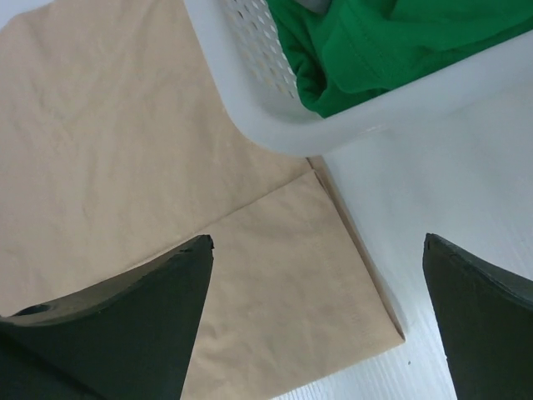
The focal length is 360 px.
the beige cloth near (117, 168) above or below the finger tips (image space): above
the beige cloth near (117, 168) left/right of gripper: left
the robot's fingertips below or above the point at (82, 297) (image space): above
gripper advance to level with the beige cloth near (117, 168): 0.12 m
